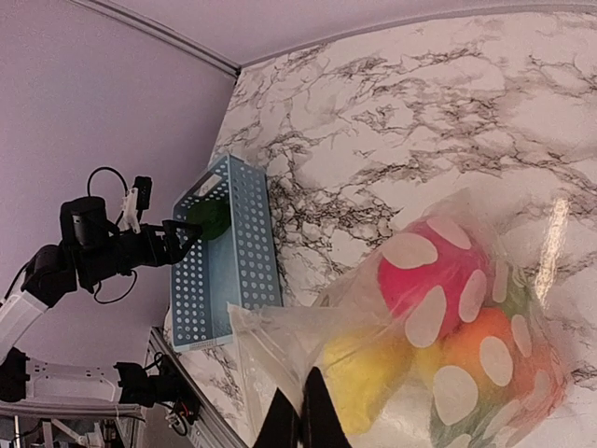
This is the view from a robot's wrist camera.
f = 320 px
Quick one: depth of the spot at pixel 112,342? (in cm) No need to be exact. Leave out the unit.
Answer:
73
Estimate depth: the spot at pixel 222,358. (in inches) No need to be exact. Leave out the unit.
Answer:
21
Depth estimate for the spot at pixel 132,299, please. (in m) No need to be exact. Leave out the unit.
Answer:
0.75
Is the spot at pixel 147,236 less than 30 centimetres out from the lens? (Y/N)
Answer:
N.
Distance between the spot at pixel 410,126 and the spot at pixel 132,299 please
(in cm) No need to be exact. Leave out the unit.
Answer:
75
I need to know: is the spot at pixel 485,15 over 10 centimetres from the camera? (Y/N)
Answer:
Y.
